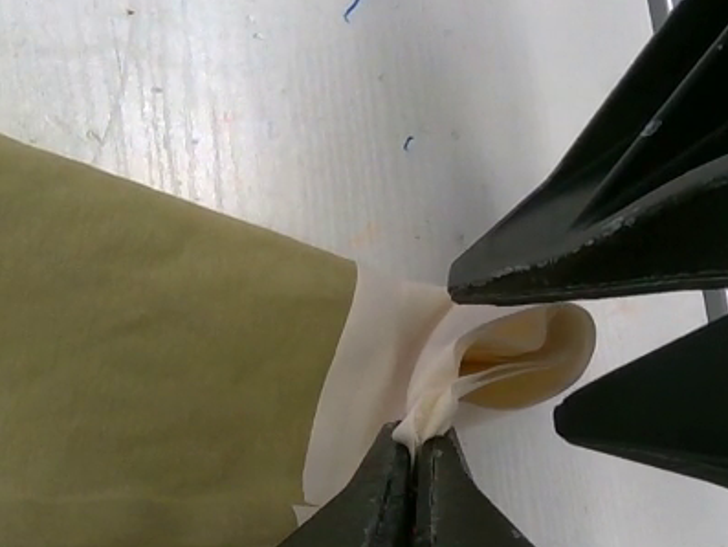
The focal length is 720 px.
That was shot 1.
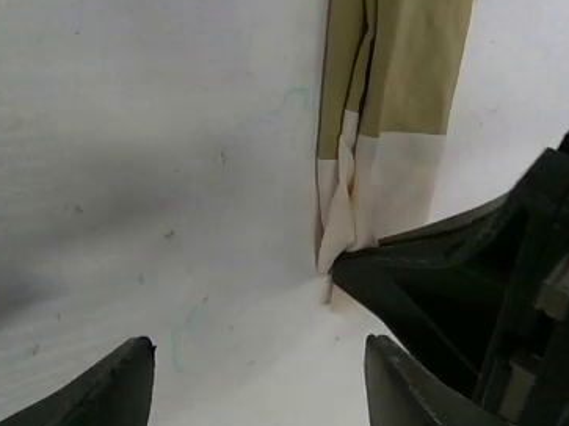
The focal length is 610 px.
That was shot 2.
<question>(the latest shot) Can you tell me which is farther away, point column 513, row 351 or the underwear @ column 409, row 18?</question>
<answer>the underwear @ column 409, row 18</answer>
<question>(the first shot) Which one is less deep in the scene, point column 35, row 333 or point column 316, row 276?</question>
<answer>point column 35, row 333</answer>
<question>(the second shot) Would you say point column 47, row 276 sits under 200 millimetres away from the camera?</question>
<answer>yes</answer>
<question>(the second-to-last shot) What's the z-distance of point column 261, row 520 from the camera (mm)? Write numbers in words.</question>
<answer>one hundred fifty-four millimetres</answer>
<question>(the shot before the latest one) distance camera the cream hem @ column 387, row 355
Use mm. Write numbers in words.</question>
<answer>one hundred seventy-nine millimetres</answer>
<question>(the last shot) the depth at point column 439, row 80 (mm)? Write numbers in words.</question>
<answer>two hundred fifty-three millimetres</answer>
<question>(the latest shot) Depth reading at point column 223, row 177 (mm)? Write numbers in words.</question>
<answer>one hundred ninety-six millimetres</answer>
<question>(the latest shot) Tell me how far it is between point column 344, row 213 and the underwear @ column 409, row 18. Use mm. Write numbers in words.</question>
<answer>seventy-eight millimetres</answer>
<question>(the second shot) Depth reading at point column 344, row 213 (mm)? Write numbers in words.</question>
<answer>two hundred forty-six millimetres</answer>
